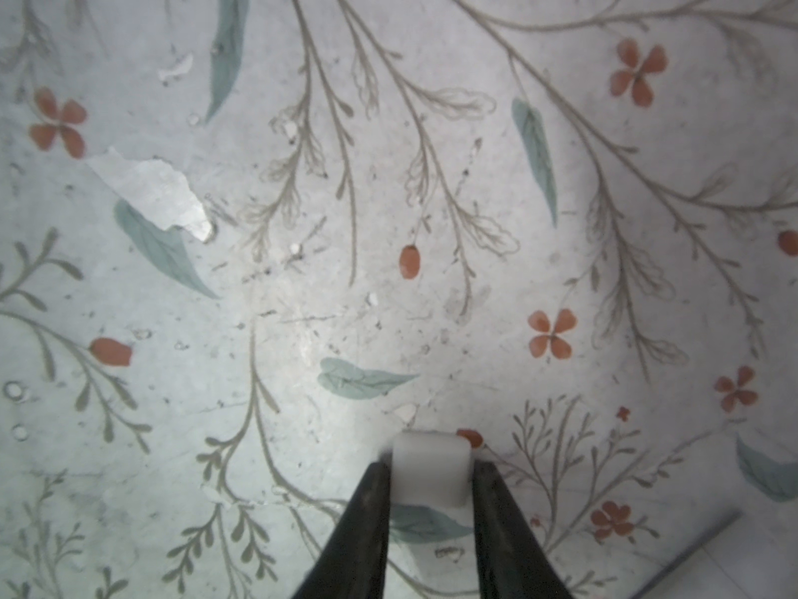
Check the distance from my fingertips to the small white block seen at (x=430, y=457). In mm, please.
9 mm.
